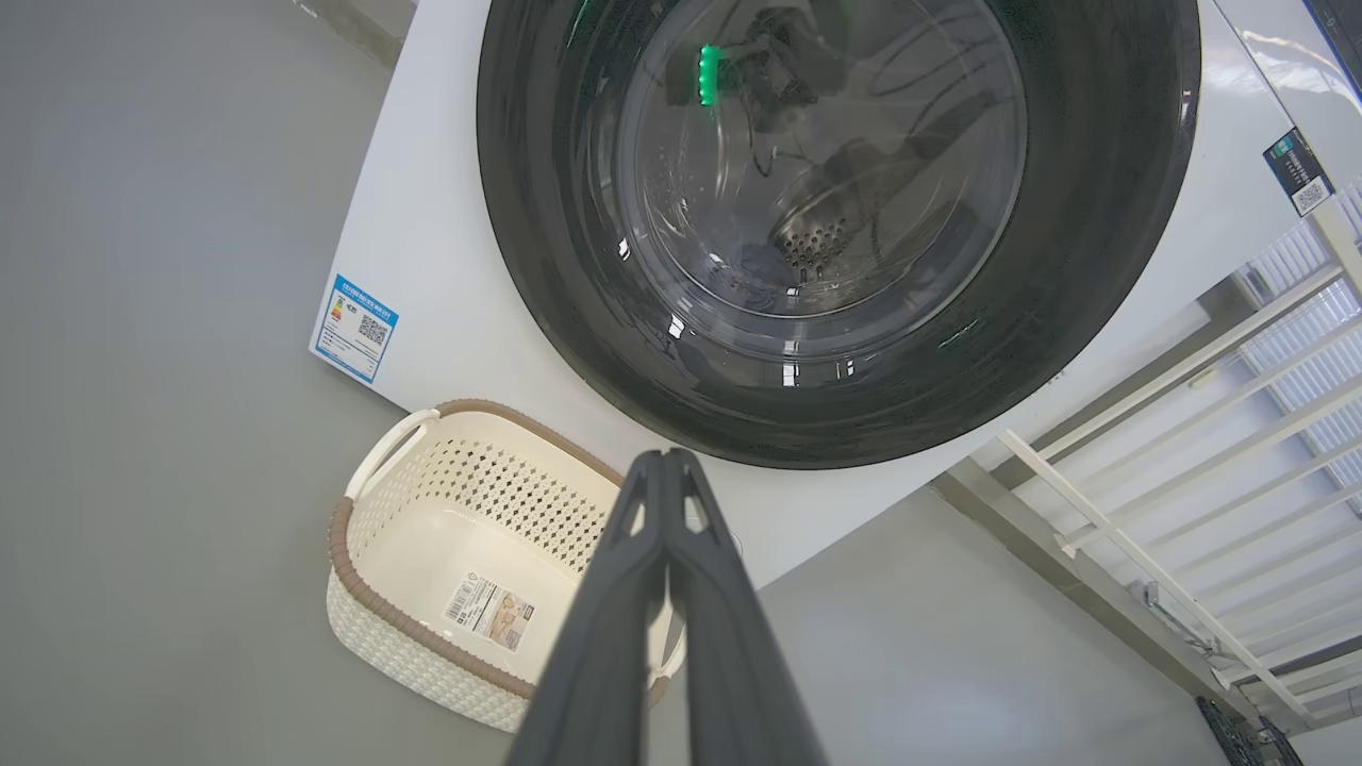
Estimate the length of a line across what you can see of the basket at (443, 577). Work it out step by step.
Real span ≈ 22.7 cm
Edge pixels: (400, 682), (514, 411)
Apparent span = √((514 − 400)² + (682 − 411)²) = 294 px
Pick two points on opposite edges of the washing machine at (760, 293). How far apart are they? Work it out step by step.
Real span ≈ 71.4 cm
Edge pixels: (325, 293), (1200, 293)
Apparent span = 1200 − 325 = 875 px
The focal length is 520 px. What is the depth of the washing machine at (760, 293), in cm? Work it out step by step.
Distance = focal length × real span ÷ apparent span = 520 × 71.4 ÷ 875 = 42.4 cm
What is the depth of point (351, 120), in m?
0.793
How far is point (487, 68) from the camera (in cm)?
33.5
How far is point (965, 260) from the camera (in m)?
0.386
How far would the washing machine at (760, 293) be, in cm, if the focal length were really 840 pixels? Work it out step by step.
Distance = focal length × real span ÷ apparent span = 840 × 71.4 ÷ 875 = 68.5 cm
